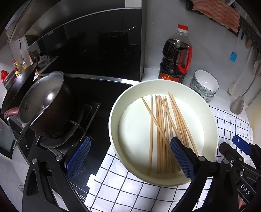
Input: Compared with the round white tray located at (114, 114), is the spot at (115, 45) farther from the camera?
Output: yep
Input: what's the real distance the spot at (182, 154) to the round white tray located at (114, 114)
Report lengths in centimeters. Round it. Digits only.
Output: 18
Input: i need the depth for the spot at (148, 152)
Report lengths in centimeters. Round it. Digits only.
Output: 23
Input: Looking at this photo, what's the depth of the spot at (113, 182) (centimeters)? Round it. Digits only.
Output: 19
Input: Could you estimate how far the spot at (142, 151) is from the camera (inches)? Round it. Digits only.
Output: 9
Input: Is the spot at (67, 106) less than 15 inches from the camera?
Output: yep
